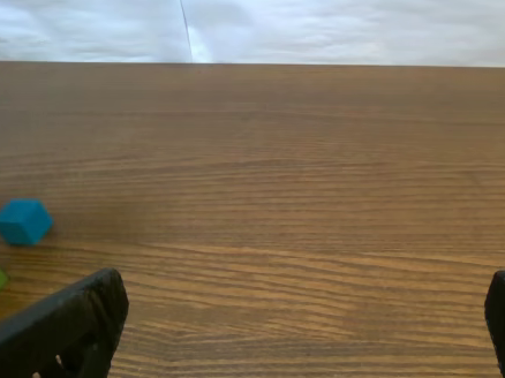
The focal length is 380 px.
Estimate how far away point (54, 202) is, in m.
0.355
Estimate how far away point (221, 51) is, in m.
0.602
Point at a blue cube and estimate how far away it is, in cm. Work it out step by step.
Location: (22, 221)
Opposite edges: (5, 240), (41, 204)
Span in pixels = √((41 − 5)² + (240 − 204)²) = 51 px
Physical span ≈ 4.0 cm
Distance = focal length × physical span ÷ span in pixels = 380 × 4.0 ÷ 51 = 29.8 cm
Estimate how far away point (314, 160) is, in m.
0.400
